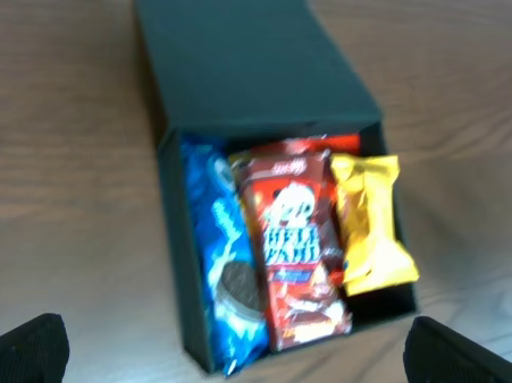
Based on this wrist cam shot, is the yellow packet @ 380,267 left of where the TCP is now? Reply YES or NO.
NO.
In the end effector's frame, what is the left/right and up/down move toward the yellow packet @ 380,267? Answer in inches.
Aligning the claw with the yellow packet @ 380,267 in the end effector's frame takes 4.9 in to the right and 4.4 in down.
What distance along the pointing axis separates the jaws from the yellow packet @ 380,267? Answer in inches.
7.2 in more.
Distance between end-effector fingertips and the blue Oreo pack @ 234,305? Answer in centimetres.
It measures 16.3 cm.
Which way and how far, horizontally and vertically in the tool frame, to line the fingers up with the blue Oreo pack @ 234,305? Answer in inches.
It's 0.1 in to the right and 4.0 in down.
